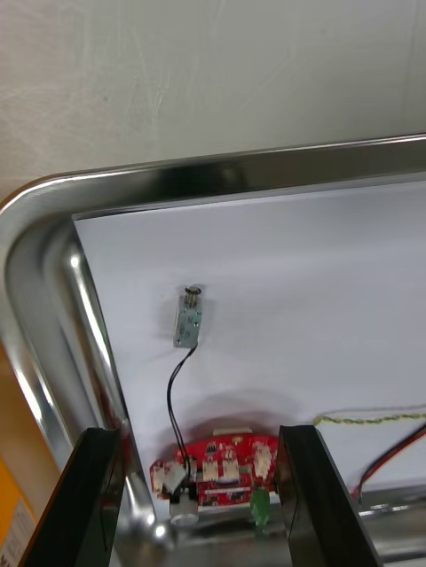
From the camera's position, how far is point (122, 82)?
0.120m

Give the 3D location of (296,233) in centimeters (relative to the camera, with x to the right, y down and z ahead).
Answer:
(3.9, -1.7, 14.6)

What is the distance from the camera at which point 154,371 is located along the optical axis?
0.173 m

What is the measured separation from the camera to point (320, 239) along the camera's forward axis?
0.148 meters

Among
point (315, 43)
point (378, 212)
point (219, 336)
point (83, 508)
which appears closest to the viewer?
point (83, 508)

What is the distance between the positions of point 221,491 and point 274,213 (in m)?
0.176

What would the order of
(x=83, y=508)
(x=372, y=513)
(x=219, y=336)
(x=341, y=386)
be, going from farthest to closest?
(x=372, y=513) → (x=341, y=386) → (x=219, y=336) → (x=83, y=508)

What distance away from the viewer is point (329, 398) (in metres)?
0.190

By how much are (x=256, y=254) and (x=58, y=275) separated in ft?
0.268

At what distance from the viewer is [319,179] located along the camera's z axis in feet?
0.354

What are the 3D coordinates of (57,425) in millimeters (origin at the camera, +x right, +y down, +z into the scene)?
(-63, 65, 148)

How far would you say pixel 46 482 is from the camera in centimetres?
20.7

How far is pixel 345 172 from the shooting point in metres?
0.108

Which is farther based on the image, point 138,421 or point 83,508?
point 138,421

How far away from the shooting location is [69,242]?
13.6 centimetres

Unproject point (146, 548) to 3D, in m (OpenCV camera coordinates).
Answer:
(-0.036, 0.170, 0.214)

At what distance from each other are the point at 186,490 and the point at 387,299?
0.503 ft

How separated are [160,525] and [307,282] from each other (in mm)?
187

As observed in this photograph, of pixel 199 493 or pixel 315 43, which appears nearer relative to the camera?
pixel 315 43

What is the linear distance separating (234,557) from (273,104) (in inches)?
10.19

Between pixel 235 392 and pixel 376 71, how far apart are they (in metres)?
0.154

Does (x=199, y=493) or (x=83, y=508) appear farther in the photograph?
(x=199, y=493)

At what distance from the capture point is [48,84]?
0.390ft
